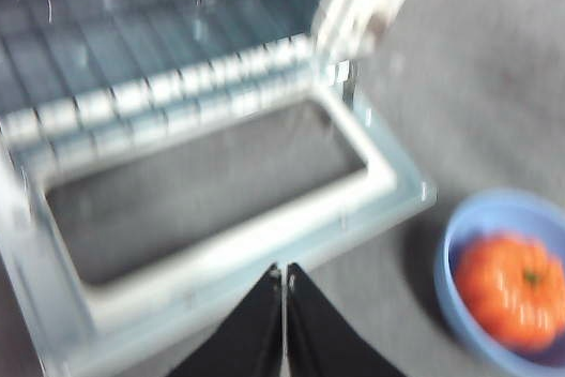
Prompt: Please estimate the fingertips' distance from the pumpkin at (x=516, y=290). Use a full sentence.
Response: The pumpkin at (x=516, y=290) lies roughly 27.5 cm from the fingertips.

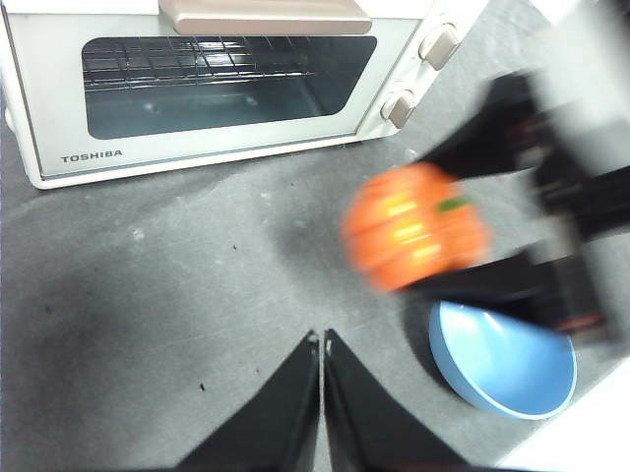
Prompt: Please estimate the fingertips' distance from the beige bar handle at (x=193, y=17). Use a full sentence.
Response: The beige bar handle at (x=193, y=17) lies roughly 19.8 cm from the fingertips.

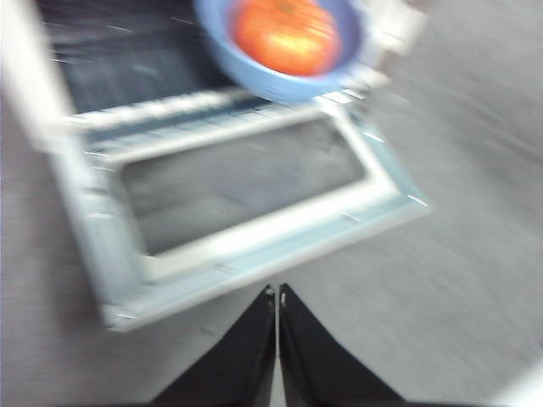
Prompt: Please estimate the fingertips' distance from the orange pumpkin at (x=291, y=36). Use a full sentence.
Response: The orange pumpkin at (x=291, y=36) lies roughly 26.7 cm from the fingertips.

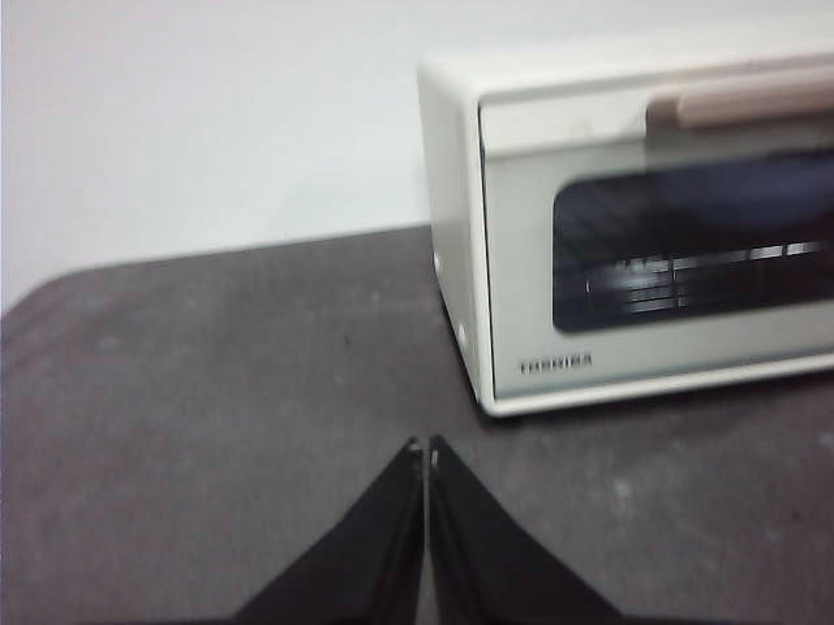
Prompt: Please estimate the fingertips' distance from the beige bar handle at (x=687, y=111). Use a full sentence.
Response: The beige bar handle at (x=687, y=111) lies roughly 18.9 cm from the fingertips.

